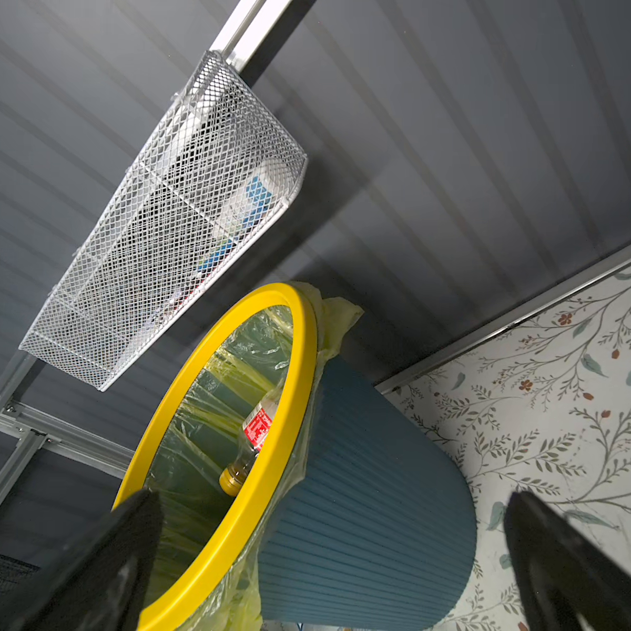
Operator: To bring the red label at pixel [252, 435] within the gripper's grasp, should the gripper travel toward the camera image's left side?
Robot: yes
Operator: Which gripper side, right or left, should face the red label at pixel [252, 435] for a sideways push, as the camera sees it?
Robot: left
